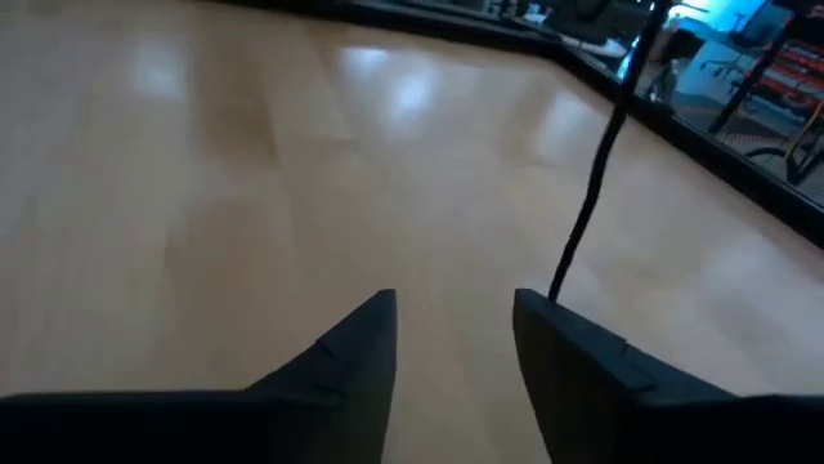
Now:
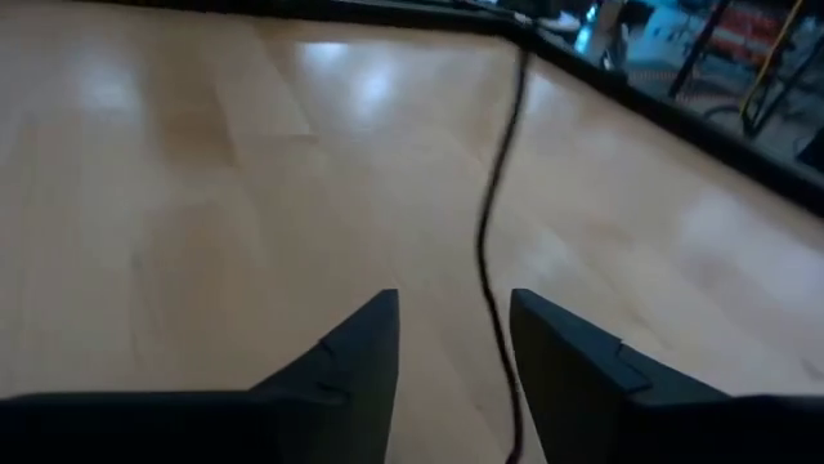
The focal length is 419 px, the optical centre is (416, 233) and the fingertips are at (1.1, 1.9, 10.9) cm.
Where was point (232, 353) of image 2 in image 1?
[248, 351]
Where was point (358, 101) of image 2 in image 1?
[397, 108]
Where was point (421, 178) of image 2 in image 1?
[454, 190]
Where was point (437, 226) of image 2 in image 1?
[465, 237]
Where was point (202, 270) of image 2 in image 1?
[232, 265]
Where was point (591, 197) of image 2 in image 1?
[624, 229]
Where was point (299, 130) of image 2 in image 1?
[340, 134]
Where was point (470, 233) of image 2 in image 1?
[498, 247]
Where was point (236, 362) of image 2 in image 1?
[250, 362]
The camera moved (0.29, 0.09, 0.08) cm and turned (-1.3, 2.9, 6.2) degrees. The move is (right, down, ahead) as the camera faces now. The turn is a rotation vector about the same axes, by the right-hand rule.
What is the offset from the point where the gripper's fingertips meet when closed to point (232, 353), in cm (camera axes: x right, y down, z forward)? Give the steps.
Same point in image 1: (248, 351)
Lens distortion: small, but the shift is too small to rely on once the turn is undone
Depth by eye ≈ 12.3 cm
Right of the camera = (x − centre x) × depth / focal length = (232 − 416) × 12.3 / 419 = -5.4 cm
Down from the camera = (y − centre y) × depth / focal length = (353 − 233) × 12.3 / 419 = 3.5 cm
Offset = (right, down, depth) − fingertips = (-5.4, 3.5, 12.3) − (1.1, 1.9, 10.9) = (-6.5, 1.6, 1.4) cm
Would closing now pinch that exact spot? no
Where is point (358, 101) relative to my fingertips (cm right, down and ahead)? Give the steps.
Same point in image 1: (397, 108)
Lens distortion: small
Corrected for the turn = (397, 108) rotated by (1.3, -2.9, -6.2) degrees = (361, 101)
Parallax in x = 361 − 358 = 3 px, too small to triangulate
Depth by eye ≈ 28.1 cm
Right of the camera = (x − centre x) × depth / focal length = (358 − 416) × 28.1 / 419 = -3.9 cm
Down from the camera = (y − centre y) × depth / focal length = (101 − 233) × 28.1 / 419 = -8.9 cm
Offset = (right, down, depth) − fingertips = (-3.9, -8.9, 28.1) − (1.1, 1.9, 10.9) = (-5.0, -10.8, 17.2) cm
Would closing now pinch that exact spot? no
